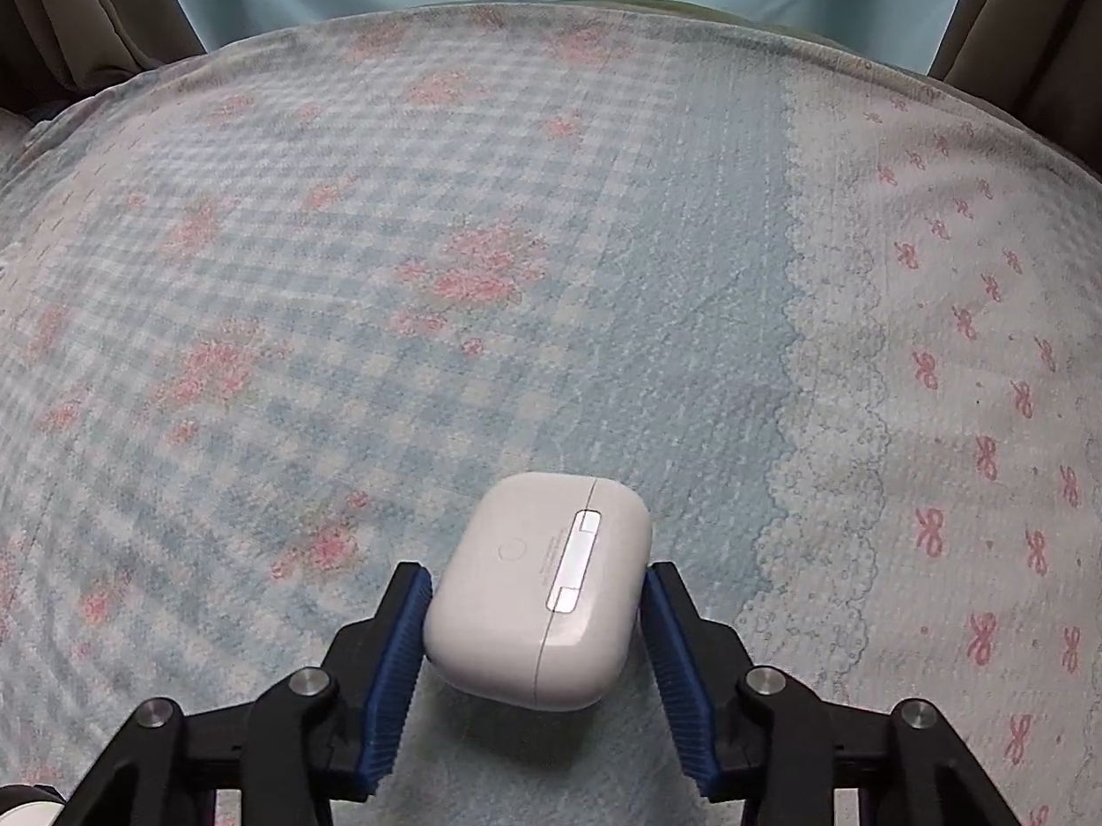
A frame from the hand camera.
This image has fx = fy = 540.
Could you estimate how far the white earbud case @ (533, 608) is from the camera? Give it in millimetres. About 101mm.
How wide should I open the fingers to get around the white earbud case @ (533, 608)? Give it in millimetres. Best guess: 39mm.
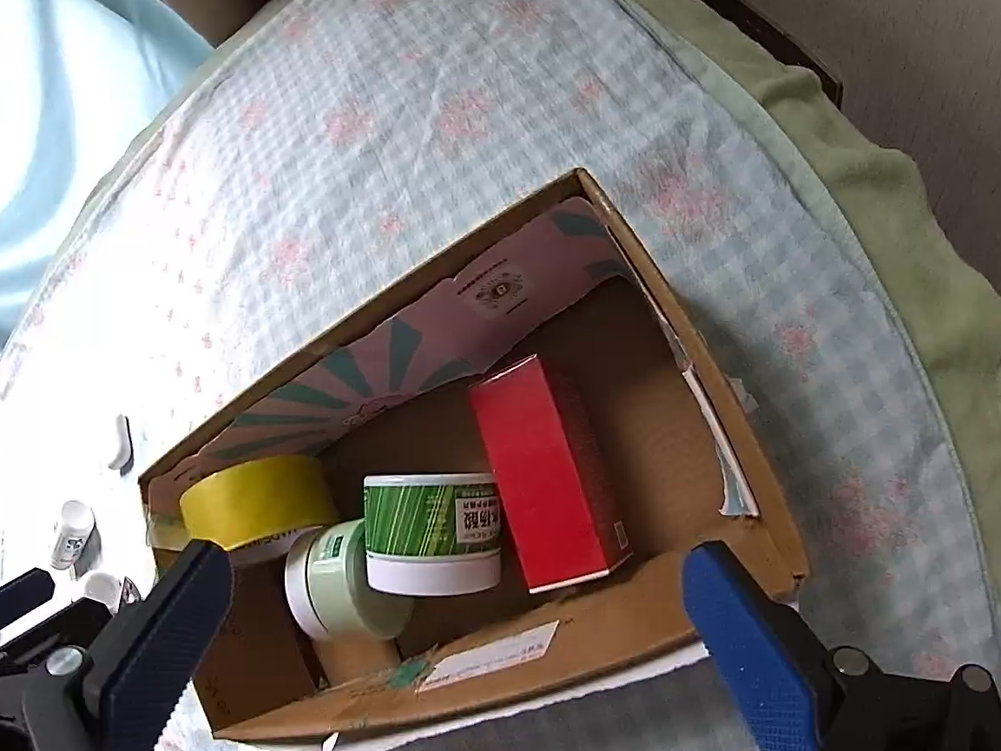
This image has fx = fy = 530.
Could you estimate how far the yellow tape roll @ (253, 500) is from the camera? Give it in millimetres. About 268mm.
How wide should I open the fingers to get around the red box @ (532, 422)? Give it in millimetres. Best guess: 52mm.
